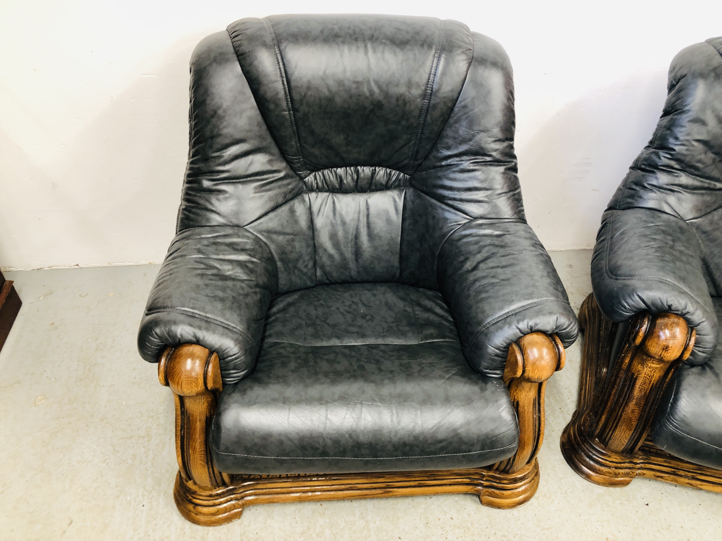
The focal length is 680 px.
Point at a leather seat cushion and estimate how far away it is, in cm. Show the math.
Location: (362, 389)
Edge pixels: (221, 394), (505, 387)
Span in pixels = √((505 - 221)² + (394 - 387)²) = 284 px
True span ≈ 62.5 cm
Distance = focal length · true span / span in pixels = 680 · 62.5 / 284 = 149.6 cm
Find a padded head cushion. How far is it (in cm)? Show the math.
Location: (354, 84)
Edge pixels: (247, 80), (460, 91)
Span in pixels = √((460 - 247)² + (91 - 80)²) = 213 px
True span ≈ 50.7 cm
Distance = focal length · true span / span in pixels = 680 · 50.7 / 213 = 161.9 cm
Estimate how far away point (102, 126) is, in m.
2.042
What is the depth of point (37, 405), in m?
1.888
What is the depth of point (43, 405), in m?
1.887
